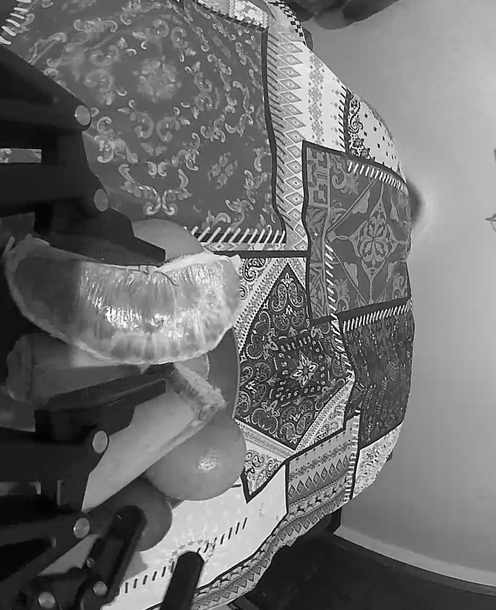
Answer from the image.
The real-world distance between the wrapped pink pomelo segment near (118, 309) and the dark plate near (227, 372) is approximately 11.5 cm.
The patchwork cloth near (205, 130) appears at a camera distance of 20.1 cm.
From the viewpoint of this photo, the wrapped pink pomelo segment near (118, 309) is 11.3 cm away.
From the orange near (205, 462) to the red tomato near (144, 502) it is 4.3 cm.
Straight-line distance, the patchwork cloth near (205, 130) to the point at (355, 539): 234.6 cm.
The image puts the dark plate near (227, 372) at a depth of 21.0 cm.
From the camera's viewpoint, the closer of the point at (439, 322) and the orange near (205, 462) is the orange near (205, 462).
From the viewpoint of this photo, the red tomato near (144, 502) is 13.0 cm away.
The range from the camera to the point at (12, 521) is 3.6 cm.
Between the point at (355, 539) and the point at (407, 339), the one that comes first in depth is the point at (407, 339).
